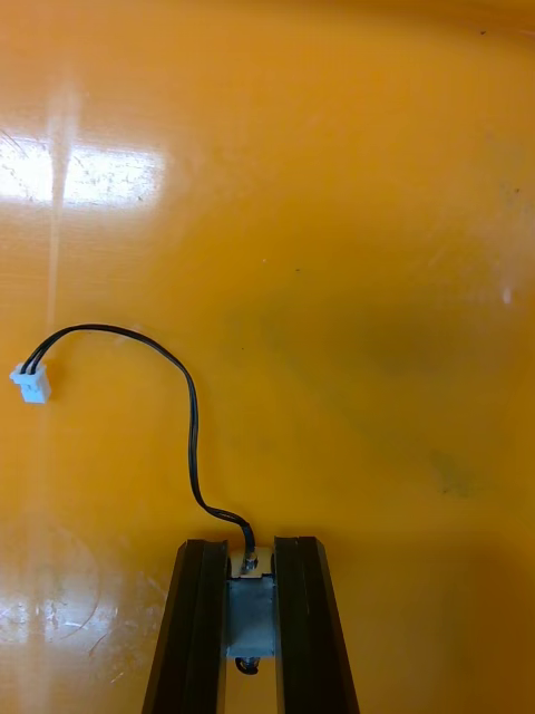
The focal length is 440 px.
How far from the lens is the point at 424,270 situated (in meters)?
0.10

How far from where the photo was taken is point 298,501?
10.3cm

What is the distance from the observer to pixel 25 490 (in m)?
0.10

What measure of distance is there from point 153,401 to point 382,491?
58 mm

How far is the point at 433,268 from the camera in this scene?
98 millimetres

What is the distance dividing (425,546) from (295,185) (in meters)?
0.09

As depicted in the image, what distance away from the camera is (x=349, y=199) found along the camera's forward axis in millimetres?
94

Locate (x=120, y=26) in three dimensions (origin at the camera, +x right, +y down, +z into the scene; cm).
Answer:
(-2.7, -6.4, 8.6)

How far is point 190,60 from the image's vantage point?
0.09 metres

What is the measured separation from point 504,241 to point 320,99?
5.1cm

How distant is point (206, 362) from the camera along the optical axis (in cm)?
9.7

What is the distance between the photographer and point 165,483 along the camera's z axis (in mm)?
100

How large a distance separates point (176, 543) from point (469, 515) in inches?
2.82

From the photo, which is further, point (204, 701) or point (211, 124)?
point (211, 124)

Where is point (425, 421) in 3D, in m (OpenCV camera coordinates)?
(0.040, 0.018, 0.103)

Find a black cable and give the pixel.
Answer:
[193, 425]

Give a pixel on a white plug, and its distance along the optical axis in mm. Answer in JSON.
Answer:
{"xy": [31, 385], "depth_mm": 92}
